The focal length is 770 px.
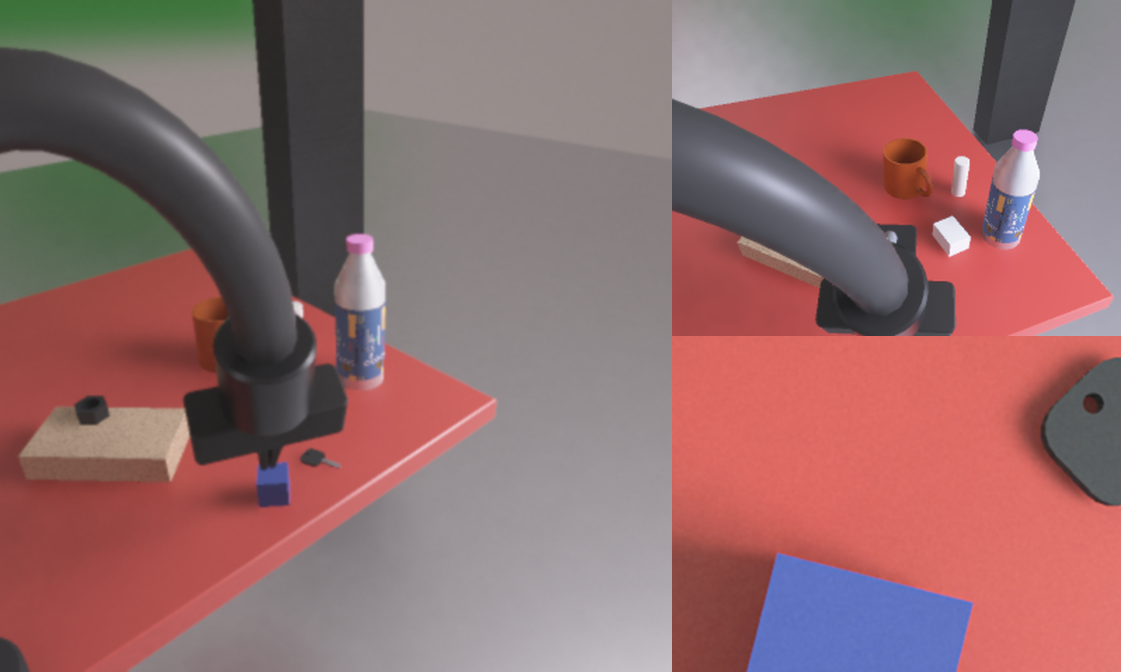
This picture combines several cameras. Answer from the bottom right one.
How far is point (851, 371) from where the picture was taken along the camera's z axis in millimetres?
147

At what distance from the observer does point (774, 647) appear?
111 mm

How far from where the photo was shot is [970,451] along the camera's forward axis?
0.149 metres

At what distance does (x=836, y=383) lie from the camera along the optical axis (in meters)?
0.147

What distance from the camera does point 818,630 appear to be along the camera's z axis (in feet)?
0.369

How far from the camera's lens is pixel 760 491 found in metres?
0.143

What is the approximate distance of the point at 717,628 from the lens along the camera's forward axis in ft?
0.458
